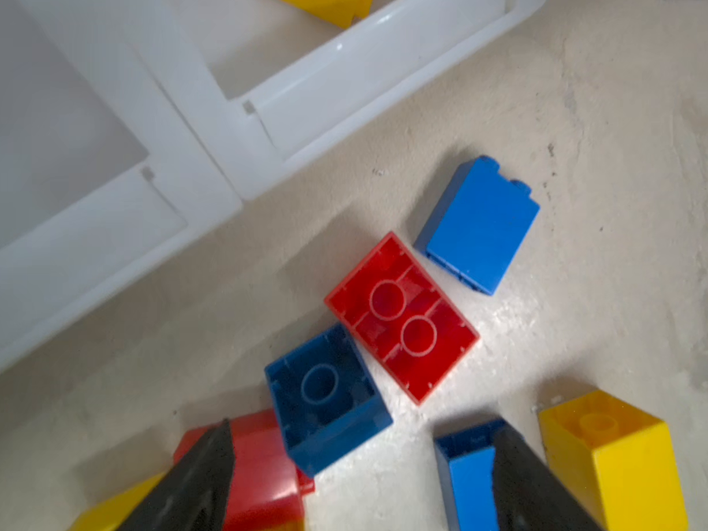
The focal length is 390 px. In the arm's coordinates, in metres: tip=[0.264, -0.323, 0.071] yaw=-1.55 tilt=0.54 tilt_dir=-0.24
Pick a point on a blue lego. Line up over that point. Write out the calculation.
Blue lego: at (331, 409)
Where the gripper would land: (344, 403)
Gap right in the image: about -0.004 m
Gap up in the image: about -0.003 m
Image right, in the arm's axes = (cos(yaw), sin(yaw)) = (cos(-1.55), sin(-1.55)) = (0.021, -1.000)
Image up, in the arm's axes = (-sin(yaw), cos(yaw)) = (1.000, 0.021)
Move = gap right * image right + gap up * image up = -0.004 * (0.021, -1.000) + (-0.003) * (1.000, 0.021) = (-0.003, 0.004) m
Target = tip + move = (0.264, -0.323) + (-0.003, 0.004) = (0.261, -0.319) m
Length of the move = sqrt((-0.003)^2 + 0.004^2) = 0.005 m
Lined up before moving (within 0.02 m)? 0.005 < 0.02, so yes
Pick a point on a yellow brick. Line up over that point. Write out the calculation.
Yellow brick: at (608, 445)
Where the gripper would land: (344, 403)
Gap right in the image: about 0.093 m
Gap up in the image: about -0.018 m
Image right, in the arm's axes = (cos(yaw), sin(yaw)) = (cos(-1.55), sin(-1.55)) = (0.021, -1.000)
Image up, in the arm's axes = (-sin(yaw), cos(yaw)) = (1.000, 0.021)
Move = gap right * image right + gap up * image up = 0.093 * (0.021, -1.000) + (-0.018) * (1.000, 0.021) = (-0.016, -0.093) m
Target = tip + move = (0.264, -0.323) + (-0.016, -0.093) = (0.248, -0.416) m
Length of the move = sqrt((-0.016)^2 + (-0.093)^2) = 0.094 m
Lined up before moving (within 0.02 m)? 0.094 >= 0.02, so no
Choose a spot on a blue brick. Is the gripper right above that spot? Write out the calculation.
Blue brick: at (465, 450)
Where the gripper would land: (344, 403)
Gap right in the image: about 0.049 m
Gap up in the image: about -0.027 m
Image right, in the arm's axes = (cos(yaw), sin(yaw)) = (cos(-1.55), sin(-1.55)) = (0.021, -1.000)
Image up, in the arm's axes = (-sin(yaw), cos(yaw)) = (1.000, 0.021)
Move = gap right * image right + gap up * image up = 0.049 * (0.021, -1.000) + (-0.027) * (1.000, 0.021) = (-0.026, -0.050) m
Target = tip + move = (0.264, -0.323) + (-0.026, -0.050) = (0.238, -0.373) m
Length of the move = sqrt((-0.026)^2 + (-0.050)^2) = 0.056 m
Lined up (within 0.02 m)? 0.056 >= 0.02, so no
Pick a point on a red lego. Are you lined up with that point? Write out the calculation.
Red lego: at (388, 301)
Where the gripper would land: (344, 403)
Gap right in the image: about 0.016 m
Gap up in the image: about 0.030 m
Image right, in the arm's axes = (cos(yaw), sin(yaw)) = (cos(-1.55), sin(-1.55)) = (0.021, -1.000)
Image up, in the arm's axes = (-sin(yaw), cos(yaw)) = (1.000, 0.021)
Move = gap right * image right + gap up * image up = 0.016 * (0.021, -1.000) + 0.030 * (1.000, 0.021) = (0.030, -0.015) m
Target = tip + move = (0.264, -0.323) + (0.030, -0.015) = (0.294, -0.338) m
Length of the move = sqrt(0.030^2 + (-0.015)^2) = 0.034 m
Lined up (within 0.02 m)? 0.034 >= 0.02, so no
